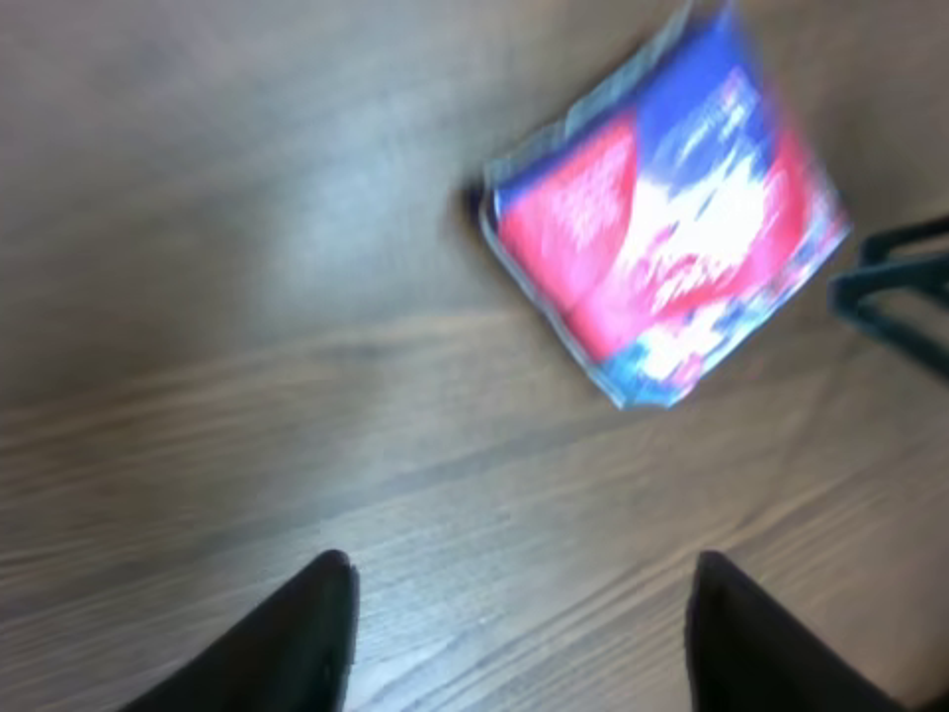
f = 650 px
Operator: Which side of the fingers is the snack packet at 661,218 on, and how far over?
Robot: Best guess: 5.9 centimetres right.
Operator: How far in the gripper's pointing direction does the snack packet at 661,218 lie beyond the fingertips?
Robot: Around 18.0 centimetres forward.
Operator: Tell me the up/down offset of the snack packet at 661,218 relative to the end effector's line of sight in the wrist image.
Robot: Moving 1.0 centimetres up aligns it.
